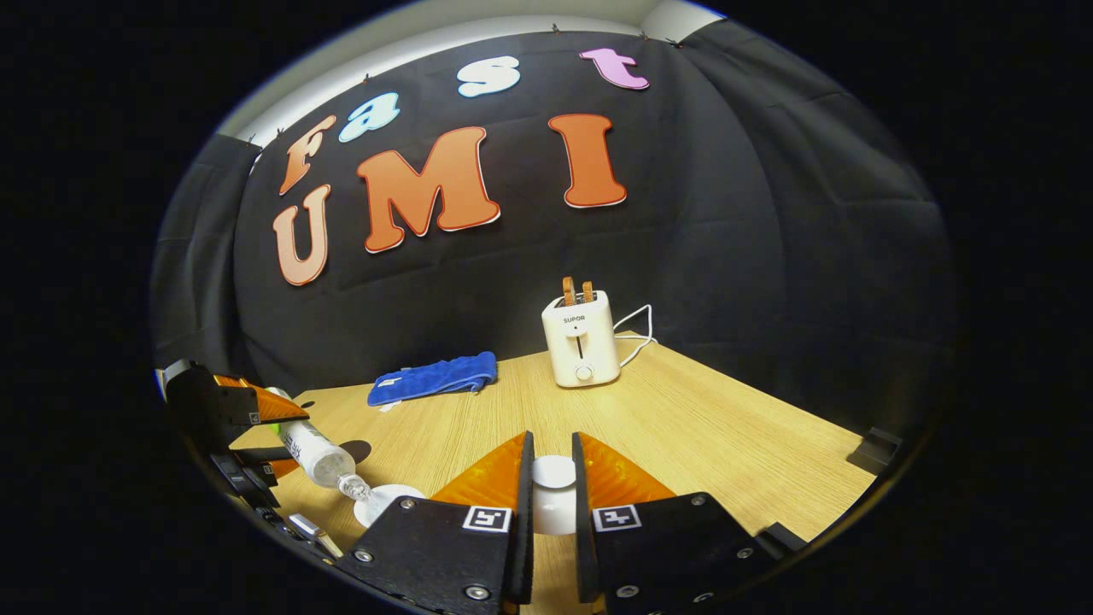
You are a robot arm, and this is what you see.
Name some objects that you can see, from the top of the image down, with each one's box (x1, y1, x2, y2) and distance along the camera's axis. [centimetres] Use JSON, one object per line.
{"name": "orange letter", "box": [549, 114, 627, 208], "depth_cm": 58.7}
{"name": "orange letter", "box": [357, 126, 500, 254], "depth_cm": 55.4}
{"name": "white toaster", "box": [541, 290, 620, 388], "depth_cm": 42.8}
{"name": "blue towel", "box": [367, 351, 497, 406], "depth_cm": 55.8}

